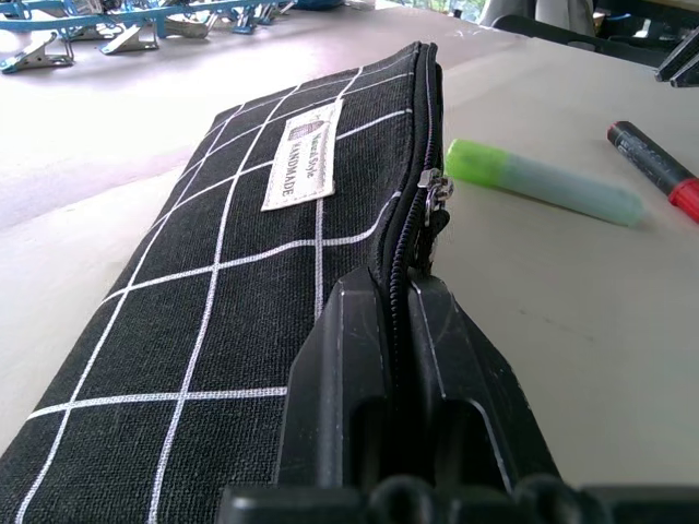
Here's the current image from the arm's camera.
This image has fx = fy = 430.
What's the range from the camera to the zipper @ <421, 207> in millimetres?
105
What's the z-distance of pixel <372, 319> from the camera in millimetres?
72
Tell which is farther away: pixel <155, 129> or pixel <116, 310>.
pixel <155, 129>
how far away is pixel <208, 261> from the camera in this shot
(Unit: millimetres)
141
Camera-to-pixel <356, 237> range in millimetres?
117
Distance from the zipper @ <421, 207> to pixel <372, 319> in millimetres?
42
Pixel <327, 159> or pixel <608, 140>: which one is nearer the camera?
pixel <327, 159>
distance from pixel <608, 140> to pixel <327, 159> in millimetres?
277
